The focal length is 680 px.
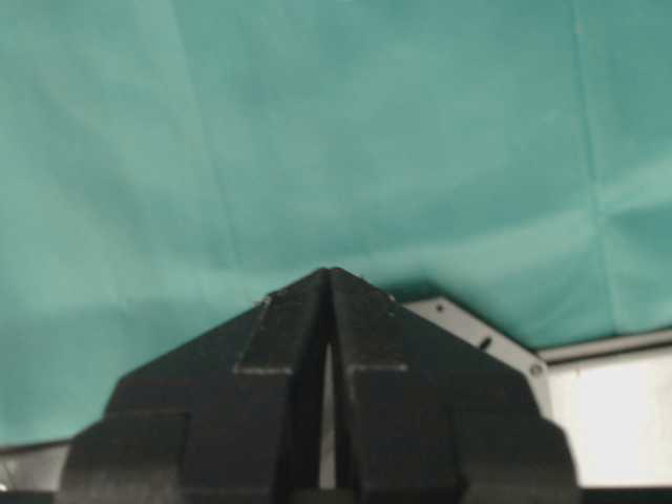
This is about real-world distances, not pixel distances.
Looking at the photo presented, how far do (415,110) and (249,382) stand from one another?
1.215ft

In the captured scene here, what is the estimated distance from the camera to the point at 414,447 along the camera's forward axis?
0.079m

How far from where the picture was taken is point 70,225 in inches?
18.31

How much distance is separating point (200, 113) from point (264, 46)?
0.060 meters

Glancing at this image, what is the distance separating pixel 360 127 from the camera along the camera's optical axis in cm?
44.1

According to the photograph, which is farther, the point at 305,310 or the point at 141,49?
the point at 141,49

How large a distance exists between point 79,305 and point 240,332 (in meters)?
0.405

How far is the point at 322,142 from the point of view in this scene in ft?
1.456

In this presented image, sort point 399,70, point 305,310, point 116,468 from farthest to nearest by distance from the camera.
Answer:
point 399,70, point 305,310, point 116,468

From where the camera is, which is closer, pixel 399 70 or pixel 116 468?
pixel 116 468

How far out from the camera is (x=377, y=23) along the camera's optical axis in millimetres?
424

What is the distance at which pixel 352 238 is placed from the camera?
18.08 inches

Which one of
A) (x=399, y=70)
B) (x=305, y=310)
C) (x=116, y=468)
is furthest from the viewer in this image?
(x=399, y=70)

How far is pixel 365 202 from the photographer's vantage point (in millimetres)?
453

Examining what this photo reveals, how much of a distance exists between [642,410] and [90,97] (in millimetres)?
431

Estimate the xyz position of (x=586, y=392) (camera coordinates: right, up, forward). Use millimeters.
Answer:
(166, -86, 446)

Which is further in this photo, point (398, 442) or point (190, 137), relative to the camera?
point (190, 137)

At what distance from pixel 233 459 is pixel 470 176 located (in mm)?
390

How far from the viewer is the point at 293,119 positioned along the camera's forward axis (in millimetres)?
441

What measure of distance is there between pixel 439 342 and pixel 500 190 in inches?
14.28

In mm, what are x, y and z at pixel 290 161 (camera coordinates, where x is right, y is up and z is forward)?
(-28, 65, 448)

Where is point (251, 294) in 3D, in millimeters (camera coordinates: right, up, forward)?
(-56, -23, 472)

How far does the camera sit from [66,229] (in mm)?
466
